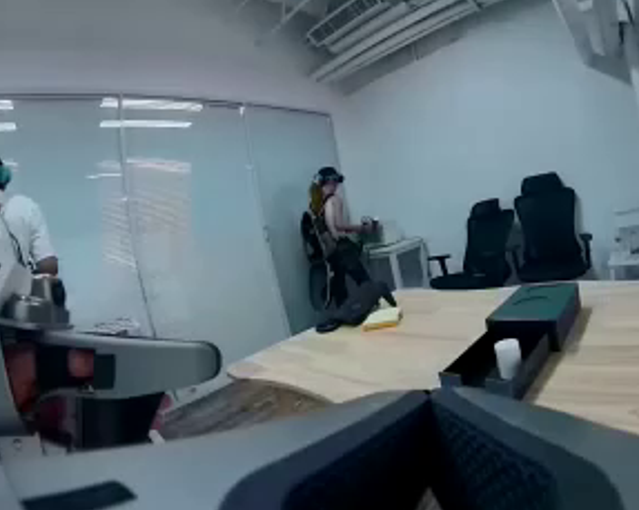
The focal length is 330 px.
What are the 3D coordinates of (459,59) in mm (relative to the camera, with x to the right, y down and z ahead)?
(1238, -1891, 2696)

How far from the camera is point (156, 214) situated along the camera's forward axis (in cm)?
277.8

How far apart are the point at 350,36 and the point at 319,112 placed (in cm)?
96.7

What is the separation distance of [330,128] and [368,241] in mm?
1431

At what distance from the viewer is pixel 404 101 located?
3251 mm

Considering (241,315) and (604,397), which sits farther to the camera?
(241,315)

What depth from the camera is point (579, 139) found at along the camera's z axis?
80.54 inches

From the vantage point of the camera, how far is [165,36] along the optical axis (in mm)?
2721

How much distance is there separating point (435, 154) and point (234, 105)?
6.587ft

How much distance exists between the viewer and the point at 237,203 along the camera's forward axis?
3.186m

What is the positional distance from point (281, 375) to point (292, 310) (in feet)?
8.698

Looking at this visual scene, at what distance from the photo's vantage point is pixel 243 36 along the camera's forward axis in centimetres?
315.1

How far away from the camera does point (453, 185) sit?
3011 millimetres

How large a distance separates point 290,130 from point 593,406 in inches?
141.33

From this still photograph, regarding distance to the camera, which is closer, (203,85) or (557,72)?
(557,72)

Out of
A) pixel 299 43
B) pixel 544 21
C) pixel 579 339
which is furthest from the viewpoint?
pixel 299 43

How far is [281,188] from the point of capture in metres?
3.448

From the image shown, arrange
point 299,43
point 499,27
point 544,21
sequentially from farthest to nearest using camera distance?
point 299,43 → point 499,27 → point 544,21

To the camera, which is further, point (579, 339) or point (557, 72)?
point (557, 72)

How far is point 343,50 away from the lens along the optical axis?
311.7cm

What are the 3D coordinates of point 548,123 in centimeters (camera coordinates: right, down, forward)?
(184.8, -110.8, 221.2)

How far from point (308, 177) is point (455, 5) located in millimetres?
2230

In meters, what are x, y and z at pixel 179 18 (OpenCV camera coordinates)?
(-1.422, -2.079, 2.764)
